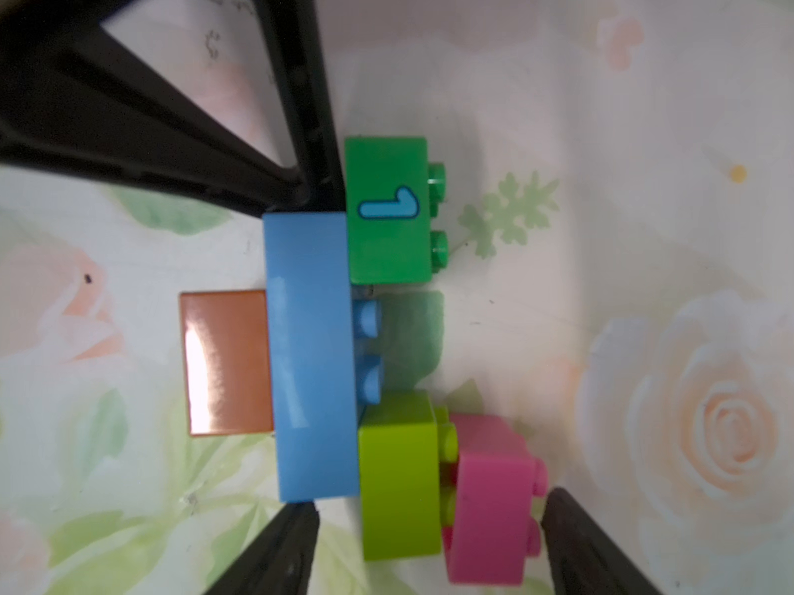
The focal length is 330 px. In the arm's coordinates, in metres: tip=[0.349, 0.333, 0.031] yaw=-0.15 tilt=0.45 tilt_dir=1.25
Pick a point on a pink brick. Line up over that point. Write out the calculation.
Pink brick: at (490, 540)
Going straight down, the gripper lands at: (432, 501)
Error right in the image ≈ 0.014 m
Error up in the image ≈ -0.004 m
Image right, in the arm's axes = (cos(yaw), sin(yaw)) = (cos(-0.15), sin(-0.15)) = (0.989, -0.149)
Image up, in the arm's axes = (-sin(yaw), cos(yaw)) = (0.149, 0.989)
Move = error right · image right + error up · image up = 0.014 · (0.989, -0.149) + (-0.004) · (0.149, 0.989) = (0.013, -0.006) m
Target = tip + move = (0.349, 0.333) + (0.013, -0.006) = (0.362, 0.327) m
Distance to move = √(0.013² + (-0.006)²) = 0.014 m
Already lined up (within 0.02 m)? 0.014 < 0.02, so yes
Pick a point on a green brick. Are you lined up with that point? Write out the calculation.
Green brick: at (407, 432)
Going straight down, the gripper lands at: (432, 501)
Error right in the image ≈ -0.008 m
Error up in the image ≈ 0.023 m
Image right, in the arm's axes = (cos(yaw), sin(yaw)) = (cos(-0.15), sin(-0.15)) = (0.989, -0.149)
Image up, in the arm's axes = (-sin(yaw), cos(yaw)) = (0.149, 0.989)
Move = error right · image right + error up · image up = -0.008 · (0.989, -0.149) + 0.023 · (0.149, 0.989) = (-0.004, 0.024) m
Target = tip + move = (0.349, 0.333) + (-0.004, 0.024) = (0.345, 0.357) m
Distance to move = √((-0.004)² + 0.024²) = 0.024 m
Lined up (within 0.02 m)? 0.024 ≥ 0.02, so no
